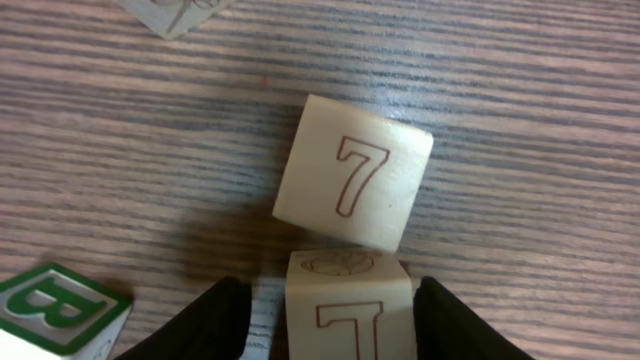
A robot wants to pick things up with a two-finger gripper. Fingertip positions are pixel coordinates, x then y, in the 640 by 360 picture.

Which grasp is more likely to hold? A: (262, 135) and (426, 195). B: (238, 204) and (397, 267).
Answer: A

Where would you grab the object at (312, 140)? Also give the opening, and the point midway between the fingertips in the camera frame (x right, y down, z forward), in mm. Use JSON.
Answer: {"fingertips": [[257, 143], [427, 196]], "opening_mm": 53, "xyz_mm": [7, -3, 97]}

